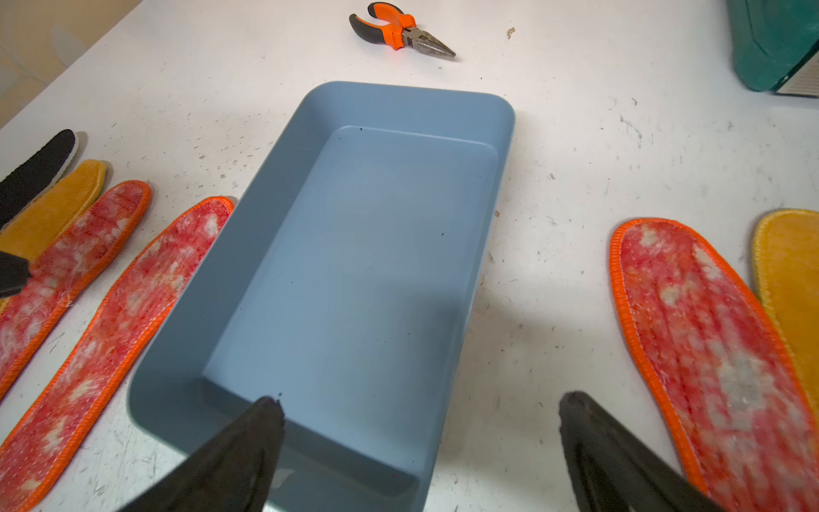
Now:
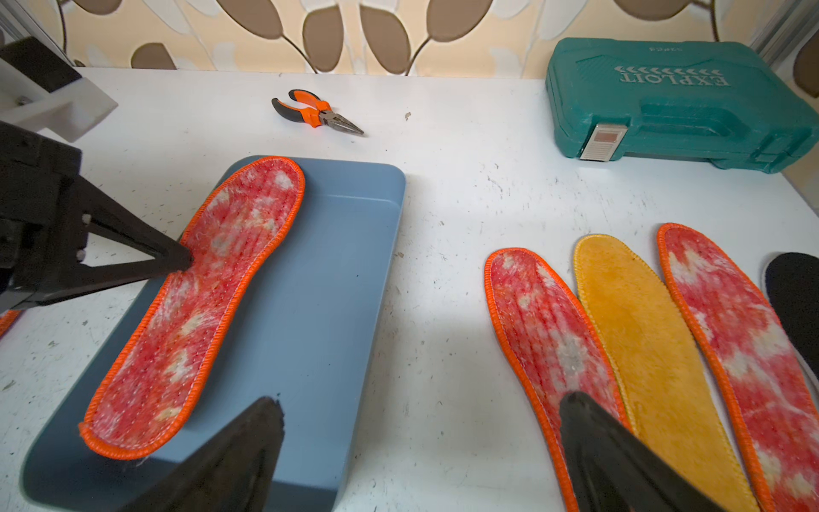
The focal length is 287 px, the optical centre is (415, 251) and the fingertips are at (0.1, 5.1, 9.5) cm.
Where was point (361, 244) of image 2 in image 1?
[446, 196]
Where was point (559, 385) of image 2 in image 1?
[719, 419]
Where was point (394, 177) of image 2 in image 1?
[497, 112]
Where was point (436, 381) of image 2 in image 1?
[536, 376]
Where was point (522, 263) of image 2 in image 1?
[671, 242]
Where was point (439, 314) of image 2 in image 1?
[544, 293]
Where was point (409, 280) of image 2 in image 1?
[505, 246]
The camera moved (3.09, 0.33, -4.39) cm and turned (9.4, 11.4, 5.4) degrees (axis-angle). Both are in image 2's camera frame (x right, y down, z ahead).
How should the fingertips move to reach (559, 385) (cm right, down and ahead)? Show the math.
Match in image 1: (719, 419)
Lens distortion: small
Corrected for the turn = (719, 419) rotated by (-9.4, -11.4, -5.4) degrees = (653, 425)
Shift in x = 653 - 559 = 94 px
Pixels from centre = 653 - 415 = 238 px
Depth = (focal length × move right - pixels from centre × move ahead) / shift = (287 × 3.09 - 238 × (-4.39)) / 94 = (886.83 - (-1044.82)) / 94 = 1931.65 / 94 = 20.5 cm
Right of the camera ≈ 10.3 cm
Down from the camera ≈ 8.9 cm
Offset = (right, down, depth) - fingertips = (10.3, 8.9, 20.5) - (0.1, 5.1, 9.5) = (10.2, 3.8, 11.0) cm
Would closing now pinch that exact spot? no
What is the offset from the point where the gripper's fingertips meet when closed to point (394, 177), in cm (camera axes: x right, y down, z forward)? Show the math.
Match in image 1: (497, 112)
Lens distortion: small
Corrected for the turn = (497, 112) rotated by (-9.4, -11.4, -5.4) degrees = (425, 166)
Shift in x = 425 - 394 = 31 px
Pixels from centre = 425 - 415 = 10 px
Depth = (focal length × move right - pixels from centre × move ahead) / shift = (287 × 3.09 - 10 × (-4.39)) / 31 = (886.83 - (-43.9)) / 31 = 930.73 / 31 = 30.0 cm
Right of the camera ≈ -2.2 cm
Down from the camera ≈ -7.2 cm
Offset = (right, down, depth) - fingertips = (-2.2, -7.2, 30.0) - (0.1, 5.1, 9.5) = (-2.3, -12.3, 20.5) cm
Would closing now pinch that exact spot? no
